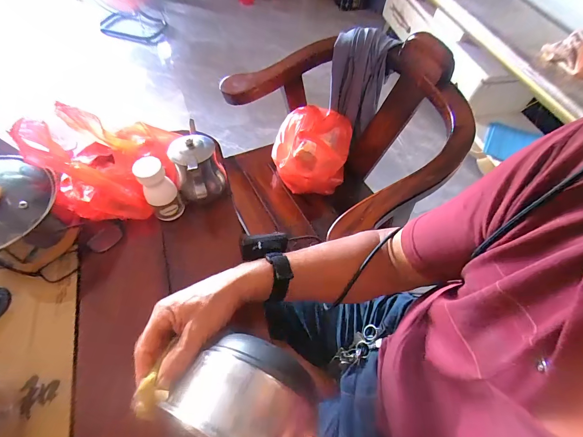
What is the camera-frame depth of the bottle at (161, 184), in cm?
45.2
